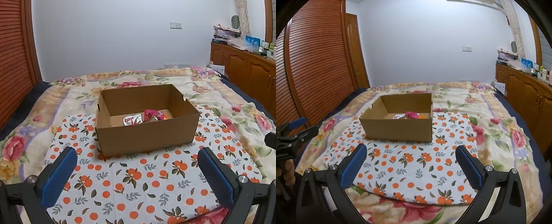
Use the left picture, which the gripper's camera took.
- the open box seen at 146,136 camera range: 412 mm
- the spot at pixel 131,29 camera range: 1639 mm
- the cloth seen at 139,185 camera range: 349 mm
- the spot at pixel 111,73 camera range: 1145 mm
